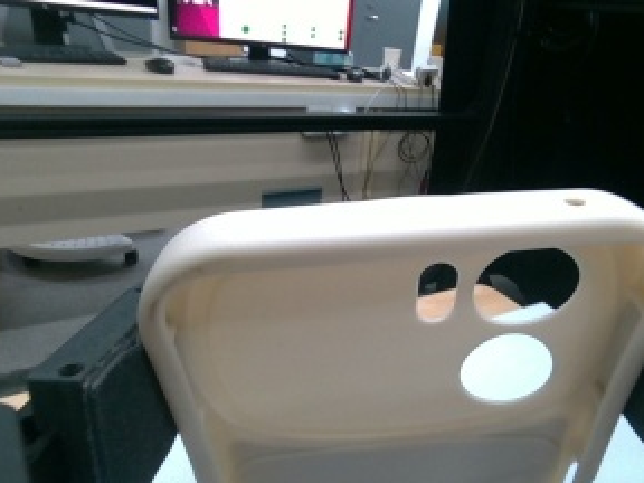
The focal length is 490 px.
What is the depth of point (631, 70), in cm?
119.4
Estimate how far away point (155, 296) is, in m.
0.066
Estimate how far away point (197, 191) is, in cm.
143.6
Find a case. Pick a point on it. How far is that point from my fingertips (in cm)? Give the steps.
Where the fingertips would meet: at (389, 299), depth ≈ 11.4 cm
Case: at (381, 419), depth ≈ 8.9 cm
Ahead = object depth - fingertip depth = 8.9 - 11.4 = -2.5 cm
Right of the fingertips ≈ -0.3 cm
Down from the fingertips ≈ 2.0 cm
Straight-line distance = √(ahead² + right² + down²) = √((-2.5)² + (-0.3)² + 2.0²) = 3.2 cm
